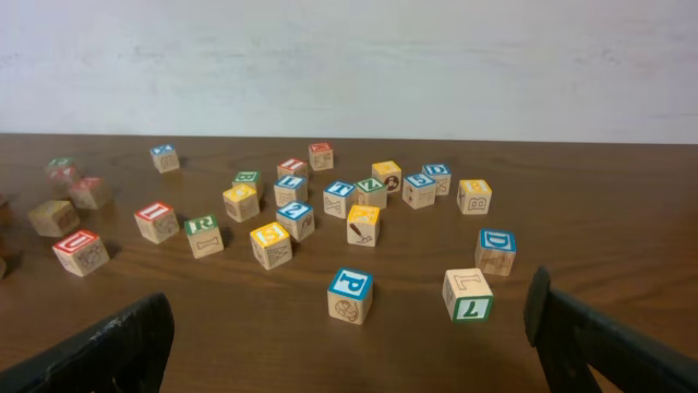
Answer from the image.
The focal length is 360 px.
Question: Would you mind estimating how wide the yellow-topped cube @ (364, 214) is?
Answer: 3.3 cm.

